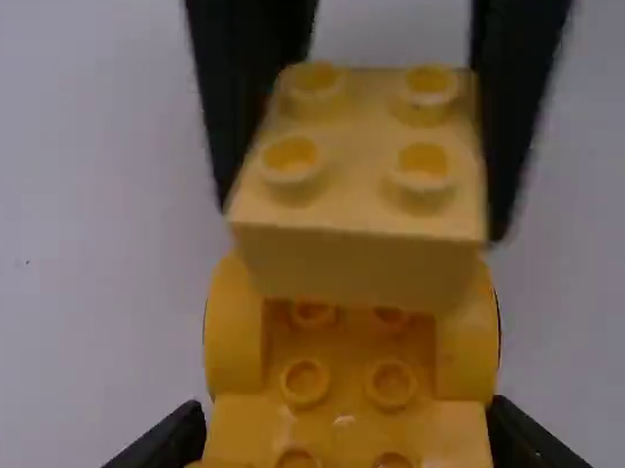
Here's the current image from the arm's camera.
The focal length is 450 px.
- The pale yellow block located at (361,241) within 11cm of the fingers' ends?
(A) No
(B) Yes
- B
